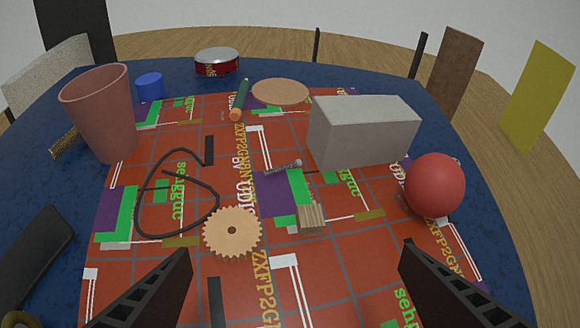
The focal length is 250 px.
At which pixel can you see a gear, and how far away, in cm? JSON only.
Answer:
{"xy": [236, 241], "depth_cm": 19.3}

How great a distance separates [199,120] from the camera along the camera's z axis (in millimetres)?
323

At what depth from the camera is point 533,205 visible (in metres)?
1.52

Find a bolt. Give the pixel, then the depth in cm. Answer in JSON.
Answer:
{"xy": [283, 167], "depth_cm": 26.3}

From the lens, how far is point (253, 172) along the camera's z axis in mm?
264

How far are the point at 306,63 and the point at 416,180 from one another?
36.7 cm

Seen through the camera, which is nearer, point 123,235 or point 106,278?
point 106,278

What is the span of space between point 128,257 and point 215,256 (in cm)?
8.1

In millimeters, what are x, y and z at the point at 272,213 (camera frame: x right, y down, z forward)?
(-16, 46, 230)

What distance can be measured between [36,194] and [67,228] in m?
0.11

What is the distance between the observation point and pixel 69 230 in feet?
0.57

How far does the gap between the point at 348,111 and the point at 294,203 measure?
0.10 metres

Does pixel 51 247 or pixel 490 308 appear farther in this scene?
pixel 51 247

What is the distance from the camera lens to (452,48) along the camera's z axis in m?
1.56

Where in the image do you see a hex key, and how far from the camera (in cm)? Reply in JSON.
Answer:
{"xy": [451, 221], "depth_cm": 23.2}

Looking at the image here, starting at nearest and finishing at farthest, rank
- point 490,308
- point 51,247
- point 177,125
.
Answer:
1. point 490,308
2. point 51,247
3. point 177,125

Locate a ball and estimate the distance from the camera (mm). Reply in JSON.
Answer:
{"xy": [434, 185], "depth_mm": 198}

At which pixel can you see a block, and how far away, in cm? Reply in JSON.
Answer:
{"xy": [310, 220], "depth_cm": 20.8}

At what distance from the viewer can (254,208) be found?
0.758 feet

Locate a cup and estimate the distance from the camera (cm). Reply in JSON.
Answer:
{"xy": [103, 111], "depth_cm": 20.0}

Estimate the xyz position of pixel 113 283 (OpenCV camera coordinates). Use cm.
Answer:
(-14.9, 10.2, 15.7)

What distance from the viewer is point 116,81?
0.652 feet

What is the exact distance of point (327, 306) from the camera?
17.0 cm
